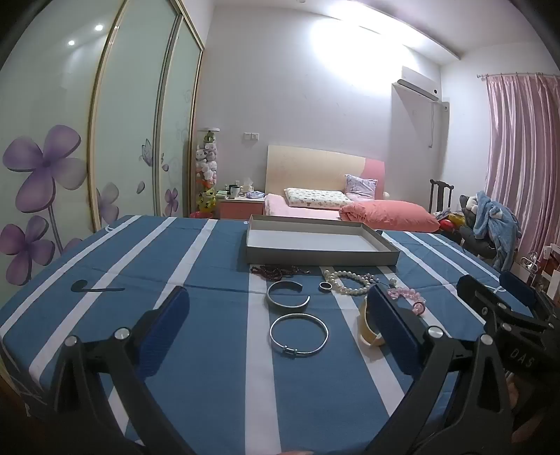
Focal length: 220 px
**Camera distance of the surface at (450, 201) in feet? Leave out the unit.**
7.3

**What distance separates the surface at (358, 378) from the camera in feet? Leave out the unit.**
0.6

**distance camera the surface at (408, 97)
In feet, please. Leave out the unit.**
7.3

**How far does the camera sit from the surface at (231, 303) in feet? Leave out the unit.**
0.9

**Which is nearest the camera out of the surface at (369, 244) and the surface at (389, 74)?**
surface at (369, 244)

**Report the depth value at the surface at (214, 86). In feet, please. Leave out the unit.**
6.6

